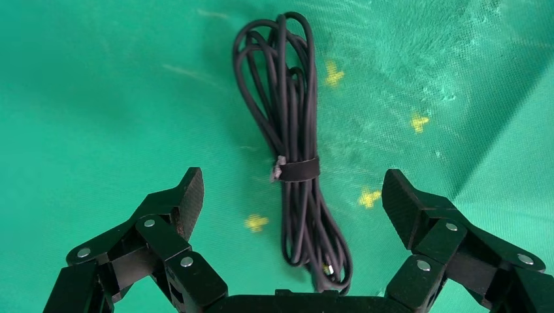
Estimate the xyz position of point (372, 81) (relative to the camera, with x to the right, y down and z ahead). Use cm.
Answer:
(5.8, -4.8, 17.5)

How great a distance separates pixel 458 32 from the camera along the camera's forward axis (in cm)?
16.5

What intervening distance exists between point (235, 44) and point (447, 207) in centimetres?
13.8

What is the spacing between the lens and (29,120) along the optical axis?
0.643ft

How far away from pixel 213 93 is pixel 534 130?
203 mm

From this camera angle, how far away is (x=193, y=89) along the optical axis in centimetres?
18.3

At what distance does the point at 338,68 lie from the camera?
17.4cm

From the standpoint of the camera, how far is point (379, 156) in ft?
0.609

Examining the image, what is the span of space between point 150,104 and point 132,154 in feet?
0.126

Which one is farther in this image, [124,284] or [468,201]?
[468,201]

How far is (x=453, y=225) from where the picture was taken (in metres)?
0.104

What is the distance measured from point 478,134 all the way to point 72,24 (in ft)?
0.873

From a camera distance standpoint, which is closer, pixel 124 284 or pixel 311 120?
pixel 124 284

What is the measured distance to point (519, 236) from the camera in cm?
19.4

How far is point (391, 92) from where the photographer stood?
175 mm

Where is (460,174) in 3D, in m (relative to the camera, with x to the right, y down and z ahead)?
(0.120, 0.010, 0.185)

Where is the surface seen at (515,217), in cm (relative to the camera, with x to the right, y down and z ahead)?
(16.1, 3.9, 19.0)

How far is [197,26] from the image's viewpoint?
174mm

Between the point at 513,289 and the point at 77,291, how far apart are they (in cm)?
12.5

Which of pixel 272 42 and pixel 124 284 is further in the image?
pixel 272 42

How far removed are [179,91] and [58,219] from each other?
0.140m
